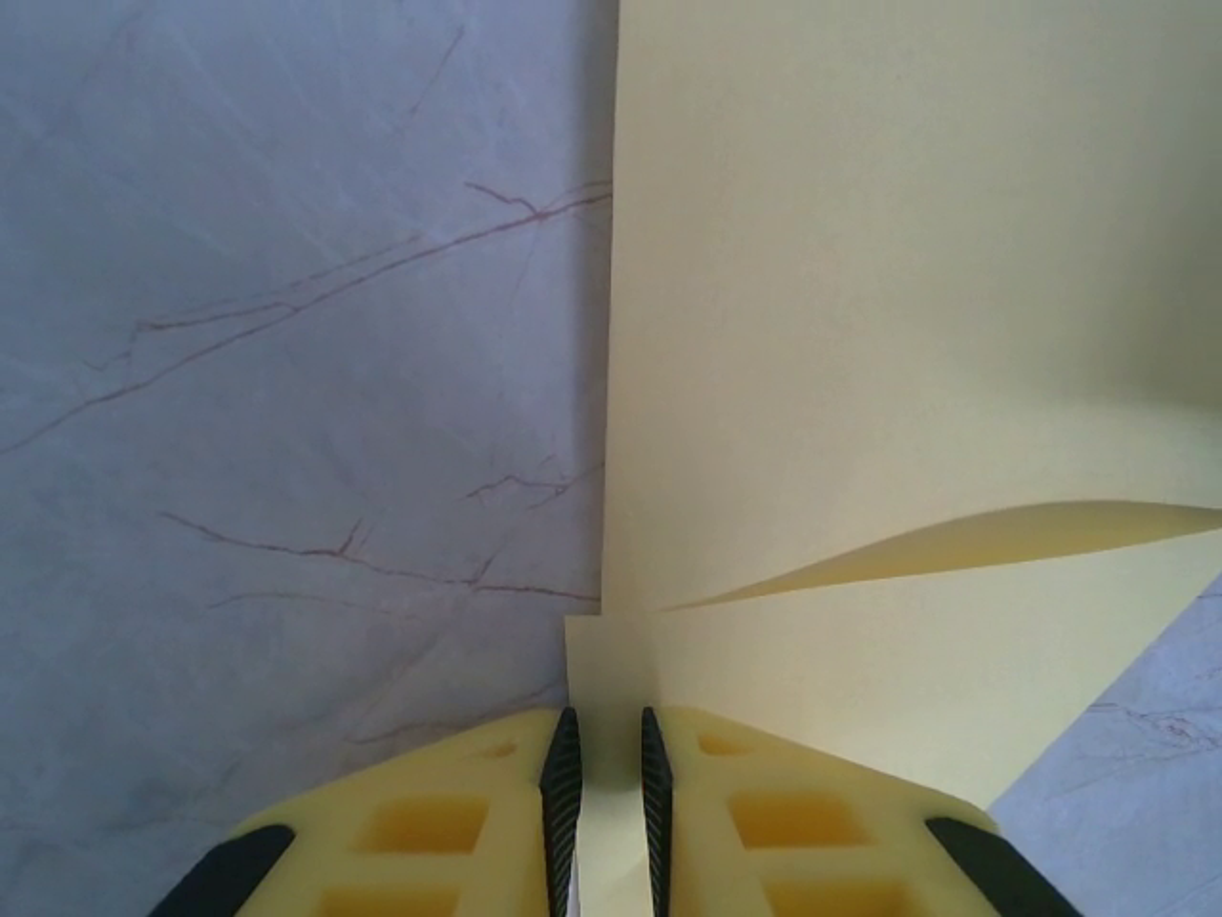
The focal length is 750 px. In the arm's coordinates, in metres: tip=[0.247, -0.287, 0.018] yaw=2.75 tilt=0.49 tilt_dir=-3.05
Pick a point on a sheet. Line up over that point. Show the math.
Sheet: pixel (898, 344)
Spot straight below the gripper: (600, 737)
Error right in the image: about 0.040 m
Error up in the image: about 0.048 m
Image right, in the arm's axes = (cos(yaw), sin(yaw)) = (cos(2.75), sin(2.75)) = (-0.924, 0.382)
Image up, in the arm's axes = (-sin(yaw), cos(yaw)) = (-0.382, -0.924)
Move = error right * image right + error up * image up = 0.040 * (-0.924, 0.382) + 0.048 * (-0.382, -0.924) = (-0.055, -0.029) m
New position = tip + move = (0.247, -0.287) + (-0.055, -0.029) = (0.192, -0.316) m
Length of the move = sqrt((-0.055)^2 + (-0.029)^2) = 0.062 m
Lined up to begin with (within 0.02 m)? 0.062 >= 0.02, so no
